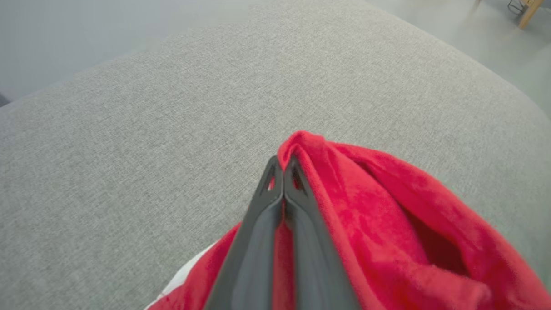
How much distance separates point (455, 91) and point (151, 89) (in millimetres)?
353

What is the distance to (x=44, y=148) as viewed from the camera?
0.546 feet

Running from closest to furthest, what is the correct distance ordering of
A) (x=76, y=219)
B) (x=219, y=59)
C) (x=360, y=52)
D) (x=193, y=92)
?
(x=76, y=219) → (x=193, y=92) → (x=219, y=59) → (x=360, y=52)

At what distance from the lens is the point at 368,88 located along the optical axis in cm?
24.4

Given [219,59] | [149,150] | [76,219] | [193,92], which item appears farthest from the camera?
[219,59]

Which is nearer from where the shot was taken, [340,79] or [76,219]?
[76,219]

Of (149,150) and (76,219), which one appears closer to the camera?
(76,219)

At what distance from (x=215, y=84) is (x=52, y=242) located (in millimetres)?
172

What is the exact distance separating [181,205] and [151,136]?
0.067 m

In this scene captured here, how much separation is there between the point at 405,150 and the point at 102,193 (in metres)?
0.249

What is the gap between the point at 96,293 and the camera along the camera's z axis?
12.1 centimetres

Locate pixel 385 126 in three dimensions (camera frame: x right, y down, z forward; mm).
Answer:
(109, -29, 217)

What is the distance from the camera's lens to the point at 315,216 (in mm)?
70

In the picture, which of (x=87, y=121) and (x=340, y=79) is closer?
(x=87, y=121)

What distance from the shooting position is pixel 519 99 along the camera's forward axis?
29.7 centimetres

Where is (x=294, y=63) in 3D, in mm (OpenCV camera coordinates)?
(22, -104, 251)

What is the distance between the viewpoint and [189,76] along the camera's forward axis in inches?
8.84

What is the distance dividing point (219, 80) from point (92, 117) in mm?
117

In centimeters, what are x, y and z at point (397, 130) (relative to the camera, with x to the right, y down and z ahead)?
(12.0, -2.5, 21.7)

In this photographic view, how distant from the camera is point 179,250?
13.8cm

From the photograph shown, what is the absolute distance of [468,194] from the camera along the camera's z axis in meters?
0.194

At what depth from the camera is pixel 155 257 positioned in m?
0.134

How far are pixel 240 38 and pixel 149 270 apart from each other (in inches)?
10.16
